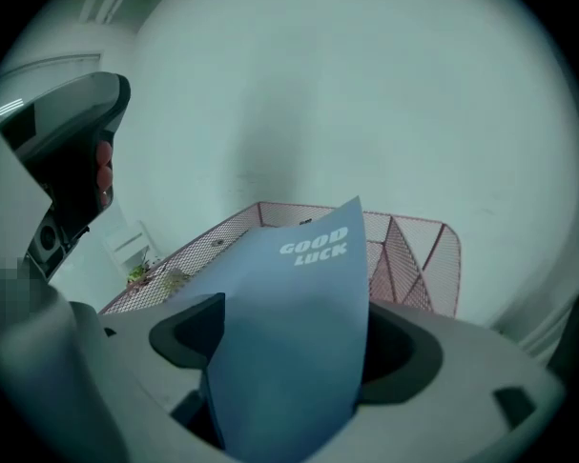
<question>camera to the point at (290, 125) longer than camera to the point at (174, 198)? Answer yes or no.</question>
<answer>No.</answer>
<question>How far does the point at (217, 110) lie from the point of view of this shot?</question>
<answer>39.6 cm.</answer>
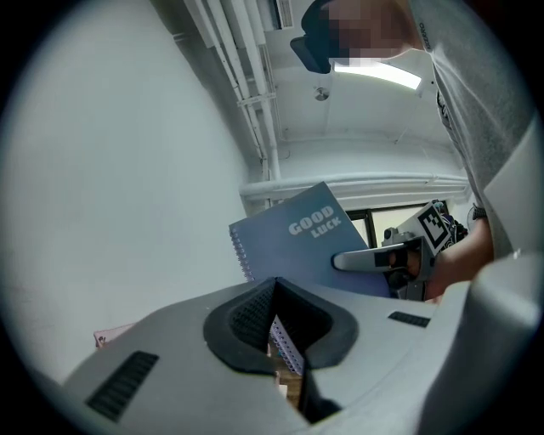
<question>camera to the point at (309, 257) longer than camera to the point at (228, 110)? Answer yes or no.</question>
<answer>No.</answer>
<question>How far does the point at (372, 204) lie from the point of view of this shot?</question>
<answer>188.4 cm.</answer>
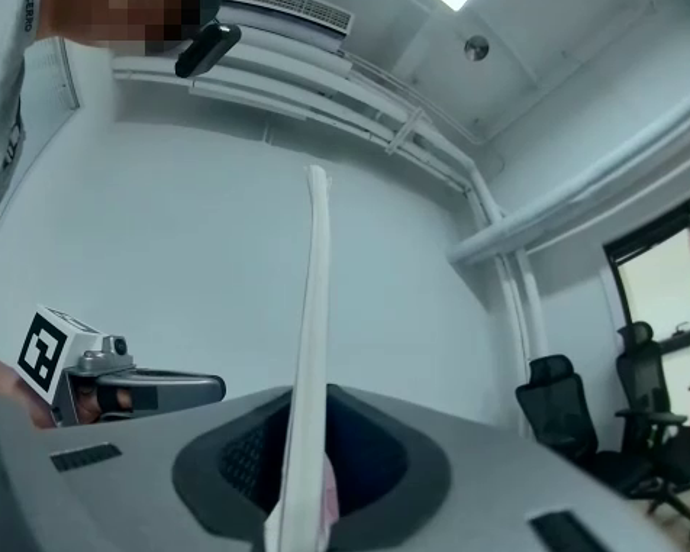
<question>camera to the point at (264, 149) longer than camera to the point at (484, 268)? Answer yes or no.</question>
<answer>No.</answer>
<question>How far does the point at (384, 299) lie from the point of view of this shot?</question>
<answer>130.1 cm.</answer>
